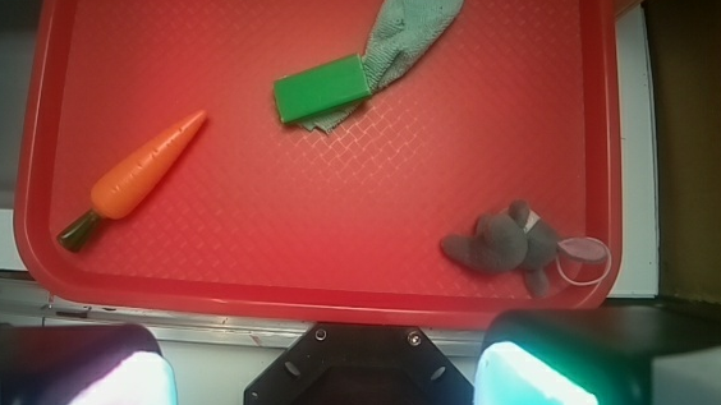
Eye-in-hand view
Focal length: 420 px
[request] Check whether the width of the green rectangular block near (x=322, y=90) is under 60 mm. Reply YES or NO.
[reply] YES
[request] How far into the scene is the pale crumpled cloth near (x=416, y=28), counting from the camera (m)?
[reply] Its depth is about 0.298 m.
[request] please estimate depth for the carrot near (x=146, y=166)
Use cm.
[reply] It's roughly 28.5 cm from the lens.
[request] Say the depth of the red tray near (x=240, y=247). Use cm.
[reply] Looks like 29.5 cm.
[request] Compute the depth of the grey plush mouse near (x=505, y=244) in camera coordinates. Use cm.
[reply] Looks like 27.2 cm.
